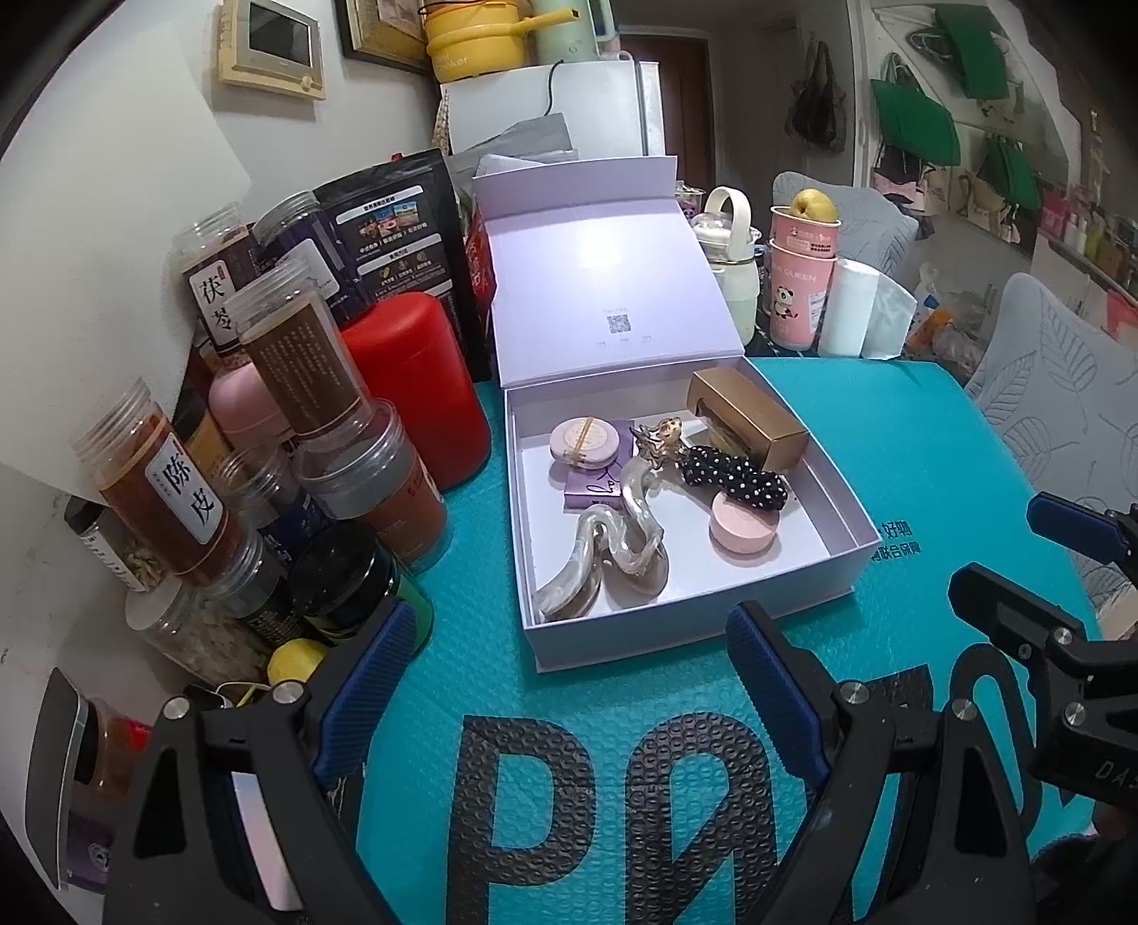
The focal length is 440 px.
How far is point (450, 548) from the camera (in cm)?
32.4
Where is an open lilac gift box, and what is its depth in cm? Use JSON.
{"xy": [698, 612], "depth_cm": 22.5}
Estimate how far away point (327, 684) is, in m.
0.07
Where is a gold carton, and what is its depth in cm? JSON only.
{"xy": [747, 419], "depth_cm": 29.3}
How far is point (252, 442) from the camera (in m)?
0.26
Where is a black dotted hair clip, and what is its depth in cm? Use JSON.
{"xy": [737, 477], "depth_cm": 28.8}
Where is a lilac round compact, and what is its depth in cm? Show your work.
Position in the image: (584, 442)
Edge pixels: (550, 444), (619, 444)
Size in the image = 619 − 550 = 69 px
Real size ≈ 5.5 cm
Distance = focal length × real size / size in the image = 440 × 5.5 / 69 = 35.1 cm
